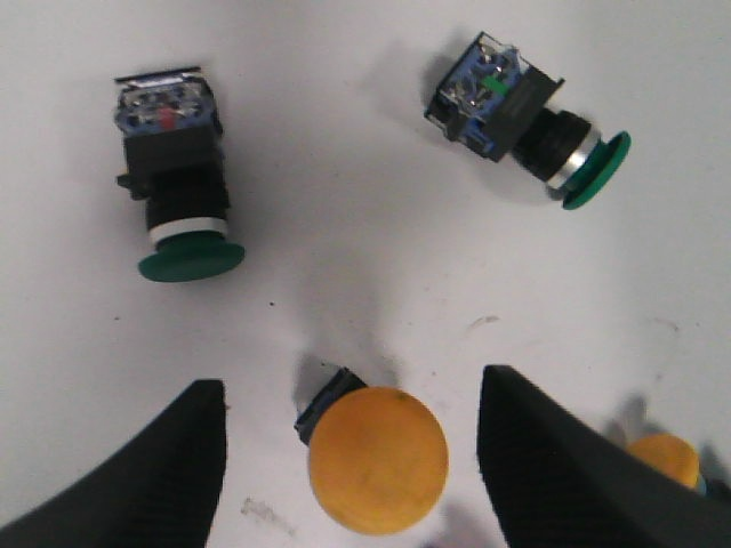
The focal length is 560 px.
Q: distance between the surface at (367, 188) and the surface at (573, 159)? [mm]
around 87 mm
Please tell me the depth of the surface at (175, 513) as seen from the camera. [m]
around 0.082 m
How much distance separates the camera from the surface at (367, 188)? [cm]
around 24.9 cm
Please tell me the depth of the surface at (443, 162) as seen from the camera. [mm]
around 254 mm
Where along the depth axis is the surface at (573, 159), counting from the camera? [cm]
around 22.5 cm
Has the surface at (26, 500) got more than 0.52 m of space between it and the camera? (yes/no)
no
